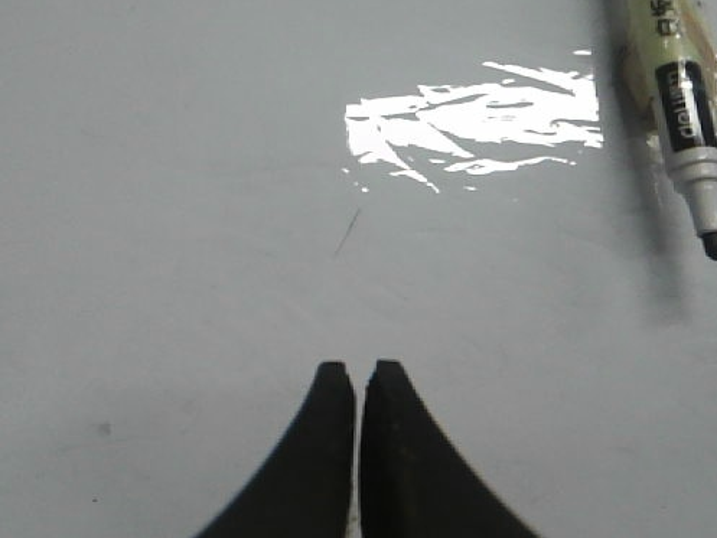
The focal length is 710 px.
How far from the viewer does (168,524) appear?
0.190 metres

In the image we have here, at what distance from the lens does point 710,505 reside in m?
0.195

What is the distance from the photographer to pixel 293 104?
0.229 metres

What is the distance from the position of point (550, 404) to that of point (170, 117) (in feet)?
0.474

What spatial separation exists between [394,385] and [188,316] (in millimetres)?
116

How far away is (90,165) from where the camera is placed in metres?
0.220

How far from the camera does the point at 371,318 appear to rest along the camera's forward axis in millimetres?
208

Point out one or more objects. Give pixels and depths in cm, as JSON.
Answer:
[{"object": "short thin dark stroke", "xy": [346, 232], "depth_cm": 21.6}, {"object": "marker", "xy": [672, 81], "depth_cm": 20.7}]

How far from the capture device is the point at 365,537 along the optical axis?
10.6 centimetres

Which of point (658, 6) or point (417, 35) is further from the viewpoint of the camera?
point (417, 35)

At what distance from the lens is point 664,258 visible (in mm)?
216

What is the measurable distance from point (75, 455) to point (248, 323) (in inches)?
2.20

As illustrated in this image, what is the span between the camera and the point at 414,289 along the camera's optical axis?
0.211m

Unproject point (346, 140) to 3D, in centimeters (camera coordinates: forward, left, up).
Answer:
(22.6, 0.4, 4.1)

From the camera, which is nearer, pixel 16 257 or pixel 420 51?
pixel 16 257

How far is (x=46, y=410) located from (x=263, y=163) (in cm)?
9.3

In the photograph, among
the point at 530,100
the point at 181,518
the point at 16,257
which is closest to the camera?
the point at 181,518

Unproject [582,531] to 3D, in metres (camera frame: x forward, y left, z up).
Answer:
(0.193, -0.058, -0.068)
